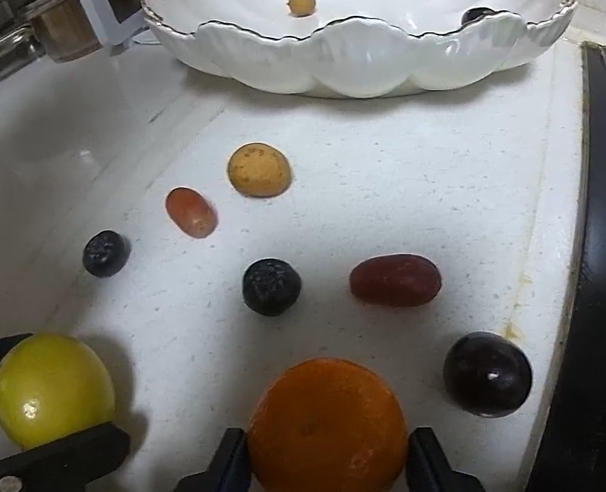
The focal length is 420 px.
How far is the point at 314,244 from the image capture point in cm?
17.5

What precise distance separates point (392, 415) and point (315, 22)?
0.304 m

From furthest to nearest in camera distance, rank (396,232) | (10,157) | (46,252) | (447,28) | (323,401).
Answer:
1. (10,157)
2. (447,28)
3. (46,252)
4. (396,232)
5. (323,401)

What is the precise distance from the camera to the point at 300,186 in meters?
0.198

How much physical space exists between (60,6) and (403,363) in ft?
1.549

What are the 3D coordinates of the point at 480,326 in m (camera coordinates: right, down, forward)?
(0.063, 0.027, 0.140)

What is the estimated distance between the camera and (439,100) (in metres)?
0.228

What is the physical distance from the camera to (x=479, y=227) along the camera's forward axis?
0.550ft

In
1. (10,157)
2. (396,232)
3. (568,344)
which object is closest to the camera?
(568,344)

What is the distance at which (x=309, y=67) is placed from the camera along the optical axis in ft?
0.611

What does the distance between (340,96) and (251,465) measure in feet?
0.646

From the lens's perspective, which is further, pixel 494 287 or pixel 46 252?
pixel 46 252

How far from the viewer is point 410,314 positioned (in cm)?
14.8

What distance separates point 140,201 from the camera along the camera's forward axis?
214 millimetres

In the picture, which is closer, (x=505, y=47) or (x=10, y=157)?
(x=505, y=47)

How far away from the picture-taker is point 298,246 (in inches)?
6.93

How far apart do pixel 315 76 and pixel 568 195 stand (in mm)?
132

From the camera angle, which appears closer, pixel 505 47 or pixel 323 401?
pixel 323 401

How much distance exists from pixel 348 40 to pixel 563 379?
151mm

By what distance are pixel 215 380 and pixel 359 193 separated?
10.2cm

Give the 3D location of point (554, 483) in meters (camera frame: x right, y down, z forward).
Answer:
(0.077, 0.069, 0.097)

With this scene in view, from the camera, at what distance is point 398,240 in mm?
170

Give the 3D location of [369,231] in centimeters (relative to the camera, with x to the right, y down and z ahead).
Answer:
(2.7, -0.6, 17.5)
